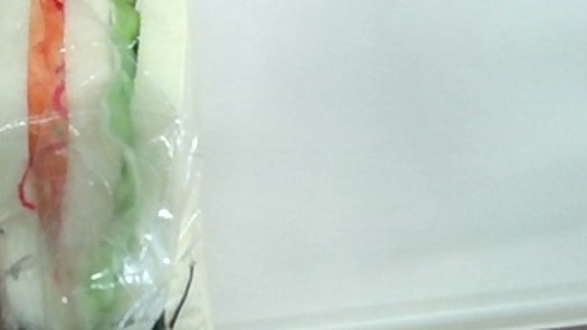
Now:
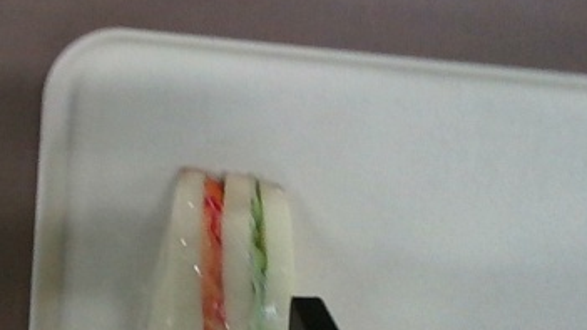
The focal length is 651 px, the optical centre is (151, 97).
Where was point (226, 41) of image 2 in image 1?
out of view
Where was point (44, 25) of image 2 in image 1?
out of view
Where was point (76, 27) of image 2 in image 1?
out of view
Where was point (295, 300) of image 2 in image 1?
on the gripper
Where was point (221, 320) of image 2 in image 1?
moved
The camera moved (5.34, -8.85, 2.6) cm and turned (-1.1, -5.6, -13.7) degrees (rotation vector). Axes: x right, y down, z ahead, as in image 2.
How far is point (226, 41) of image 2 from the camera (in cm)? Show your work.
Match in image 1: out of view, so can't triangulate
Depth ≈ 27.7 cm
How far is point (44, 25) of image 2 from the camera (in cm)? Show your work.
Match in image 1: out of view, so can't triangulate
Depth ≈ 29.1 cm
